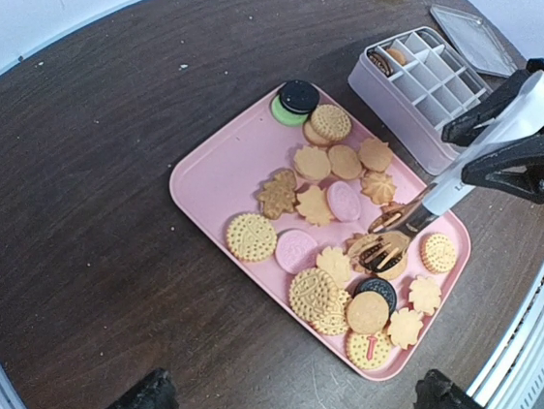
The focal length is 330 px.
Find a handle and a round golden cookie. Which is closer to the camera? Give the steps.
Handle: at (541, 101), depth ~ 14.0 cm
Round golden cookie: at (251, 234), depth ~ 30.5 cm
Compare the depths: 14.0 < 30.5
Closer to the camera: handle
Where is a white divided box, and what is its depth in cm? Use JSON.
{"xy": [427, 91], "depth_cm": 36.7}
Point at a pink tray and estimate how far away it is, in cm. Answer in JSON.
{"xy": [217, 180], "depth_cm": 32.4}
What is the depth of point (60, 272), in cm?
26.2
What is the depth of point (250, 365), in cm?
28.0
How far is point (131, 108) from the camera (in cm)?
33.0
